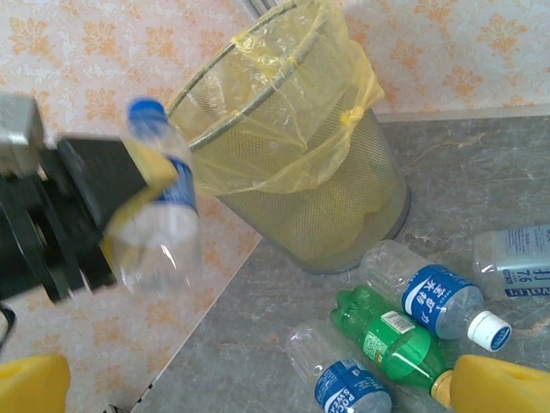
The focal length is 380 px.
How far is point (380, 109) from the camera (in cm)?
73.1
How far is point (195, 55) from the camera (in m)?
0.649
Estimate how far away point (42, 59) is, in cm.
53.0
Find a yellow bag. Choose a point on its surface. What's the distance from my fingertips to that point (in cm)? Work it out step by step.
Where the fingertips would meet: pixel (261, 372), depth ≈ 9.3 cm
Yellow bag: pixel (295, 146), depth ≈ 36.2 cm
Forward = object depth - fingertip depth = 36.2 - 9.3 = 26.9 cm
Right of the fingertips ≈ 3.3 cm
Down from the fingertips ≈ -11.5 cm
Distance = √(forward² + right² + down²) = √(26.9² + 3.3² + (-11.5)²) = 29.4 cm
